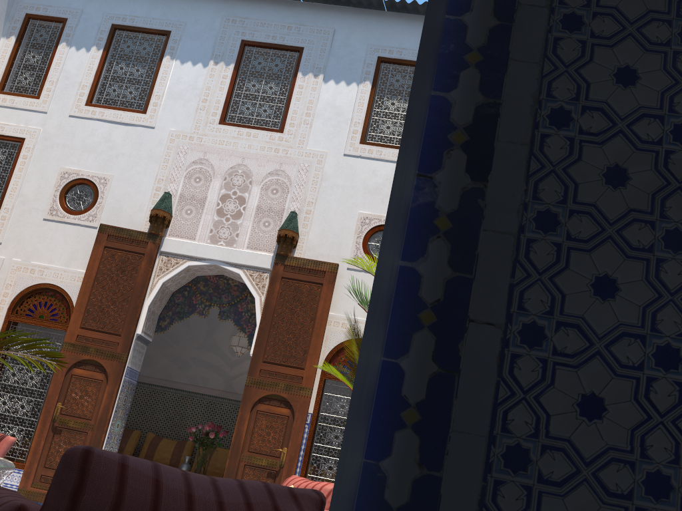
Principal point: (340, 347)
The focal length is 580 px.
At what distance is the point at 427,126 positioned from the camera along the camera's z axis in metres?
0.30

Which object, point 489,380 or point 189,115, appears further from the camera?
point 189,115

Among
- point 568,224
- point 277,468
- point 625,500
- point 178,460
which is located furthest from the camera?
point 178,460

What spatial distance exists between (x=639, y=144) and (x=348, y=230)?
5.10 metres

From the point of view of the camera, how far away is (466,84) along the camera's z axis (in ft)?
1.00

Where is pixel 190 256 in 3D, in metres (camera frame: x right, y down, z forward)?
(-1.38, -0.83, 5.32)

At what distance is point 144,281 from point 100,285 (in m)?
0.40

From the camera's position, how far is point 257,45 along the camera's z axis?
5832 mm

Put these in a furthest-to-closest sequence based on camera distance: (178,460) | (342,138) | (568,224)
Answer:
(178,460) → (342,138) → (568,224)

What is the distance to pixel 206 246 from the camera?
5325mm

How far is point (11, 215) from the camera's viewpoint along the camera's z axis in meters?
5.55

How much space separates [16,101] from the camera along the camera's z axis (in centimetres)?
584

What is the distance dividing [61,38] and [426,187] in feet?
23.3

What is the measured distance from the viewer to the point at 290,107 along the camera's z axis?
5.62m

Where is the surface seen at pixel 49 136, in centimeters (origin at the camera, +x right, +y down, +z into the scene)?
(-286, -207, 573)

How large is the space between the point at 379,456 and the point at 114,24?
23.1 ft

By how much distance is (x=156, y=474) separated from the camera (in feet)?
3.31

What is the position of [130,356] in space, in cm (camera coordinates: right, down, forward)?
(-186, 8, 514)

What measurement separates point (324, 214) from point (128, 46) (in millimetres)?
3892

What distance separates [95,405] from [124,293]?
1.02 m

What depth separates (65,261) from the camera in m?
5.40

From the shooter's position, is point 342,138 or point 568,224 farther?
point 342,138

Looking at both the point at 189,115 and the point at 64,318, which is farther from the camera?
the point at 189,115
